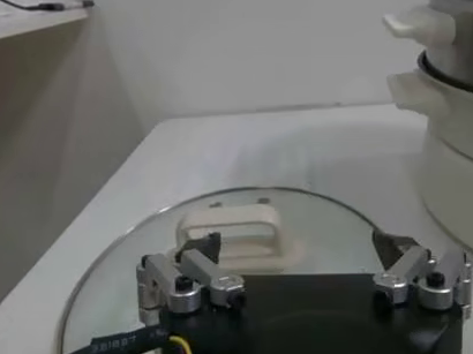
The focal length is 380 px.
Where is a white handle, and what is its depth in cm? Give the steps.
Pixel: (417, 95)
Edge pixels: (396, 103), (436, 88)
Apparent size = √((436 - 396)² + (103 - 88)²) = 43 px
Actual size ≈ 3.4 cm
Depth = focal length × actual size / apparent size = 380 × 3.4 / 43 = 30.0 cm
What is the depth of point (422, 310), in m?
0.145
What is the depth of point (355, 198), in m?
0.425
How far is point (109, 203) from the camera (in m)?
0.470
